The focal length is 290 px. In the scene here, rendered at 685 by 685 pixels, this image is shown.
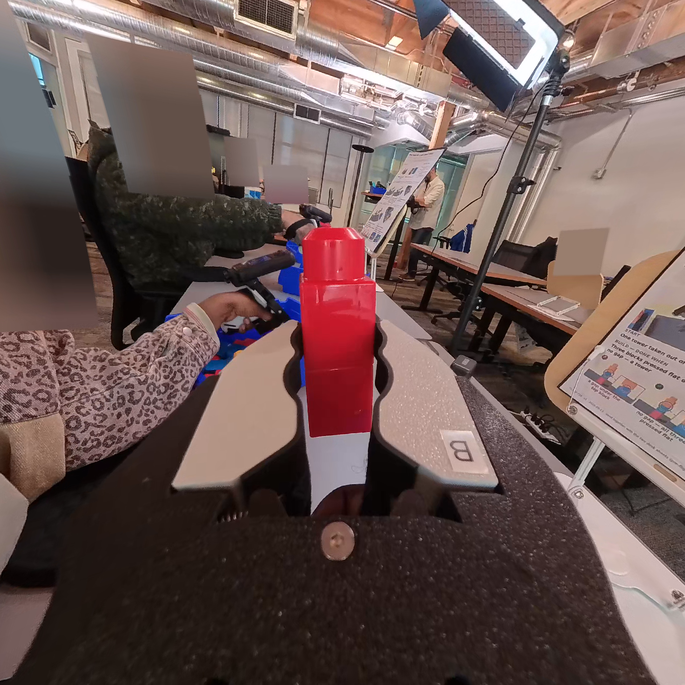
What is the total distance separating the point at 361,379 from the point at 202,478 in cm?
7.7

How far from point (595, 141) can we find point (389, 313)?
18.406ft

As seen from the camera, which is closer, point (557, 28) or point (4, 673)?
point (4, 673)

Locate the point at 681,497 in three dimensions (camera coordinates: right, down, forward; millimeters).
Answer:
(330, 151, 280)

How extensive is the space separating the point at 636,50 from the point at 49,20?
704.4 centimetres

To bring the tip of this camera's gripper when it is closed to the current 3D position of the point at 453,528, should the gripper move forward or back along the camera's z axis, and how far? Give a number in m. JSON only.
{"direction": "back", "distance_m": 0.092}

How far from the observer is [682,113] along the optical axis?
11.161 ft

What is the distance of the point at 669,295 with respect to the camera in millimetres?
335

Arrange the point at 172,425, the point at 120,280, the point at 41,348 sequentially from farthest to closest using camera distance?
the point at 120,280, the point at 41,348, the point at 172,425

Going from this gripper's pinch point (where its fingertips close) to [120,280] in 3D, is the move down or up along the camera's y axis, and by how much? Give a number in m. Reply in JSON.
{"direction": "up", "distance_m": 0.202}

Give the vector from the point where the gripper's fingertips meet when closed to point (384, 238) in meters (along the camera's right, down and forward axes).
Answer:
(0.169, -0.405, 0.995)

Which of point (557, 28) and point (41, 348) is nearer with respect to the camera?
point (41, 348)

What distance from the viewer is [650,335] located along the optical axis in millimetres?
339

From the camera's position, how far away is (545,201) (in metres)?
4.94

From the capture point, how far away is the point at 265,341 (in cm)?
10.9

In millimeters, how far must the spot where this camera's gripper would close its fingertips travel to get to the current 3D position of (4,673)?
349

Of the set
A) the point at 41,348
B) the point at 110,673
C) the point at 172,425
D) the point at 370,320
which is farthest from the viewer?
the point at 41,348

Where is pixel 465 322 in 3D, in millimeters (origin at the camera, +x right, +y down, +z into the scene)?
(364, -59, 853)

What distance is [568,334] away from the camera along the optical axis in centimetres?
163.7

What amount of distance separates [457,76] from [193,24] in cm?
405.5

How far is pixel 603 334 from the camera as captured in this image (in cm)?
38.4

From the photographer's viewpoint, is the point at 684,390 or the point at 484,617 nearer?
the point at 484,617

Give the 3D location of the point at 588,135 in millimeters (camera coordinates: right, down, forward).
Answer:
(3743, -3152, 4366)

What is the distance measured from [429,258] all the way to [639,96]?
363.7cm

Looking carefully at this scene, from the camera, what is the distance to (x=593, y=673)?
0.04 metres

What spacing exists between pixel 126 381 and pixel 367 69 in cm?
501.5

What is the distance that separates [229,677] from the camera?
37 mm
